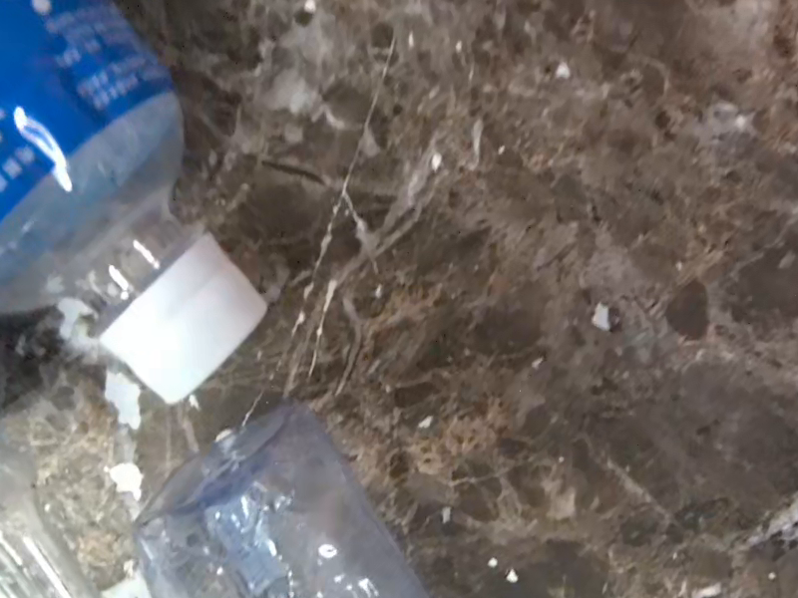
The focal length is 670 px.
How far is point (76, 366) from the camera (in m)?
0.17
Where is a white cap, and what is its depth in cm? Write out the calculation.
Location: (196, 310)
Edge pixels: (135, 373), (239, 271)
Apparent size = √((239 - 135)² + (373 - 271)²) = 146 px
Real size ≈ 2.9 cm
Depth = focal length · real size / apparent size = 670 · 2.9 / 146 = 13.3 cm
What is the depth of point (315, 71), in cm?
17.8
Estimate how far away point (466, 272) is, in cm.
19.3
